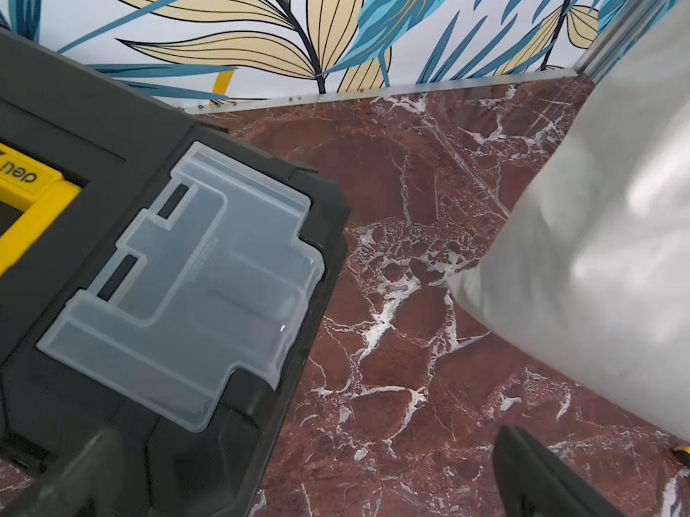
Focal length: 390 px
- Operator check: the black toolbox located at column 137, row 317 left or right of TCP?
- Left
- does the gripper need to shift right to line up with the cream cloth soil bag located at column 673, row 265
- Yep
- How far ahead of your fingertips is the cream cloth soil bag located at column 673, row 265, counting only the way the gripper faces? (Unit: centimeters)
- 7.4 cm
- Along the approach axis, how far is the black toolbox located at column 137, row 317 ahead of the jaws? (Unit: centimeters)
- 8.2 cm
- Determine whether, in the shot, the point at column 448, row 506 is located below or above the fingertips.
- Below
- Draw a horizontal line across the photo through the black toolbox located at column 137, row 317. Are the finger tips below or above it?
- Below
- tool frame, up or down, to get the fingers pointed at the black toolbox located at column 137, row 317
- Down
